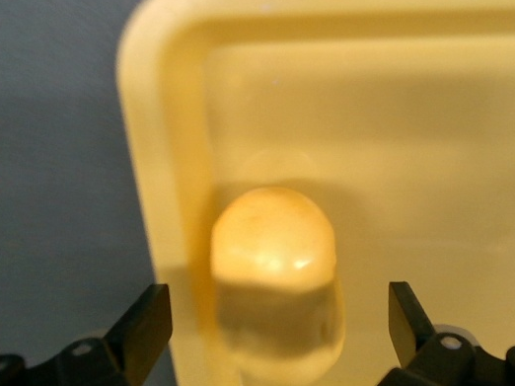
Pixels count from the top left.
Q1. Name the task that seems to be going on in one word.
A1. Grasping

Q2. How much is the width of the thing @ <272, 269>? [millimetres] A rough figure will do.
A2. 54 mm

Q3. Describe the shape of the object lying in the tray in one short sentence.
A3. It is a smooth, rounded oval.

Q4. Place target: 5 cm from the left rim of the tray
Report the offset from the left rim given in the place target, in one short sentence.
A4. The given offset is 5 cm.

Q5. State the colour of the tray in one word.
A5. Yellow

